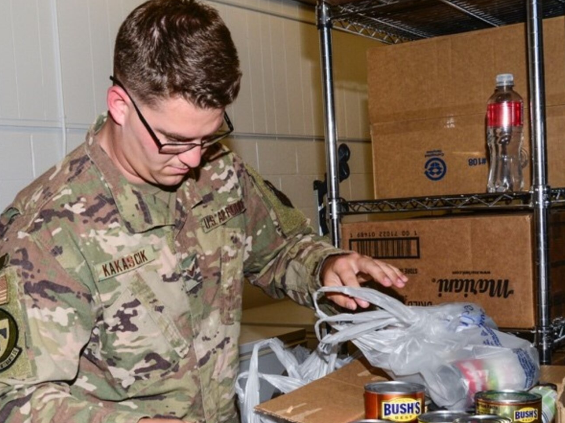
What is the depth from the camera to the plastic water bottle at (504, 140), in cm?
180.8
